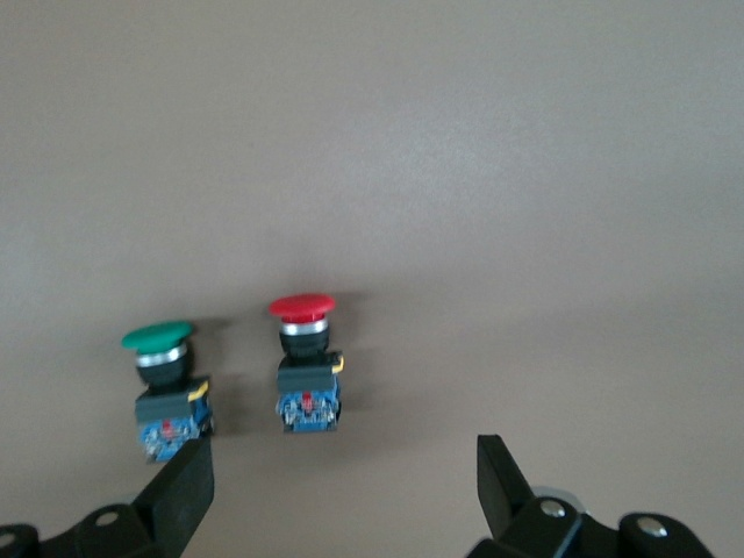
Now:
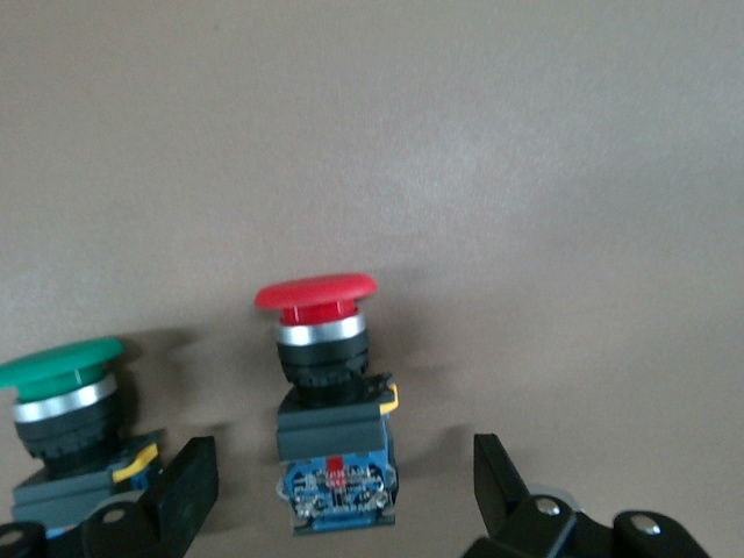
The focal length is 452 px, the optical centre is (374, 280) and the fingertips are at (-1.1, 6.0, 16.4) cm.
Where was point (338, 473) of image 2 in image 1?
[308, 402]
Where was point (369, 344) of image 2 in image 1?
[329, 335]
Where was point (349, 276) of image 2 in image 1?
[321, 297]
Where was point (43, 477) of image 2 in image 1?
[148, 396]
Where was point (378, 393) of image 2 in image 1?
[332, 361]
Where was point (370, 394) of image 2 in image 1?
[328, 362]
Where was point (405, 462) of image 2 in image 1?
[346, 400]
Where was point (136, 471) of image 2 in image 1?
[198, 397]
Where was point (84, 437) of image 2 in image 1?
[171, 376]
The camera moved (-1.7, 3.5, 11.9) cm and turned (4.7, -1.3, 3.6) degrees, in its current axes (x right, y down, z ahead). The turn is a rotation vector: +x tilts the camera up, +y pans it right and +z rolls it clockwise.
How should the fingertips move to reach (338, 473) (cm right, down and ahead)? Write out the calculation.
Same point in image 1: (308, 402)
Lens distortion: small
Without the rotation = (308, 402) rotated by (-4.7, 1.3, -3.6) degrees = (326, 446)
Shift in y = 446 - 473 = -27 px
Pixels from centre = 446 - 280 = 166 px
Depth = (focal length * move down - pixels from centre * move ahead) / shift = (452 * 3.5 - 166 * 11.9) / (-27) = (1582 - 1975.4) / (-27) = -393.4 / (-27) = 14.6 cm
Right of the camera = (x - centre x) * depth / focal length = (338 - 374) * 14.6 / 452 = -1.2 cm
Down from the camera = (y - centre y) * depth / focal length = (473 - 280) * 14.6 / 452 = 6.2 cm
From the fingertips = (right, down, depth) - fingertips = (-1.2, 6.2, 14.6) - (-1.1, 6.0, 16.4) = (-0.1, 0.2, -1.8) cm
Between the fingers? yes
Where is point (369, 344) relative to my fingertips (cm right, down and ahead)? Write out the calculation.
Same point in image 1: (329, 335)
Lens distortion: small
Without the rotation = (329, 335) rotated by (-4.7, 1.3, -3.6) degrees = (344, 375)
Shift in y = 375 - 344 = 31 px
Pixels from centre = 375 - 280 = 95 px
Depth = (focal length * move down - pixels from centre * move ahead) / shift = (452 * 3.5 - 95 * 11.9) / 31 = (1582 - 1130.5) / 31 = 451.5 / 31 = 14.6 cm
Right of the camera = (x - centre x) * depth / focal length = (369 - 374) * 14.6 / 452 = -0.2 cm
Down from the camera = (y - centre y) * depth / focal length = (344 - 280) * 14.6 / 452 = 2.1 cm
From the fingertips = (right, down, depth) - fingertips = (-0.2, 2.1, 14.6) - (-1.1, 6.0, 16.4) = (0.9, -3.9, -1.8) cm
Between the fingers? no
